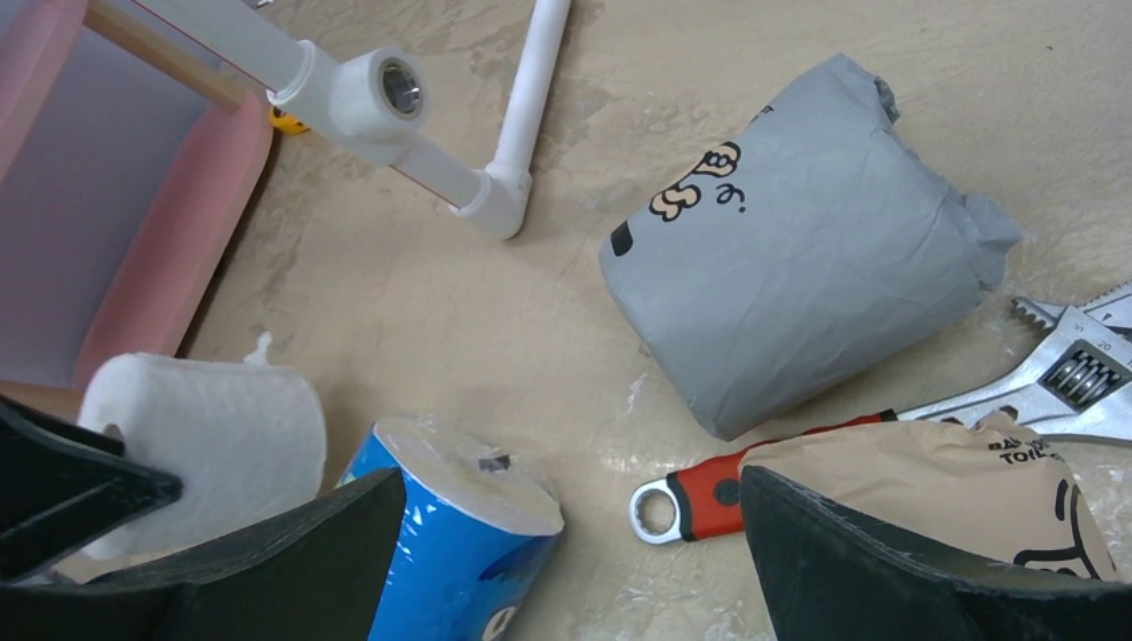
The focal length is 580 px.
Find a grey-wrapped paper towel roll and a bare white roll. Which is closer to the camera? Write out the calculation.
Grey-wrapped paper towel roll: at (812, 253), depth ≈ 20.3 cm
Bare white roll: at (218, 421), depth ≈ 32.3 cm
Compare the depths: 20.3 < 32.3
Closer to the camera: grey-wrapped paper towel roll
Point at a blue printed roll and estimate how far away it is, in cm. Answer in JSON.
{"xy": [481, 524], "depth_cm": 24.6}
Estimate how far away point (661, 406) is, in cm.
31.6
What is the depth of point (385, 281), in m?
0.464
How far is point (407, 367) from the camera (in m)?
0.422
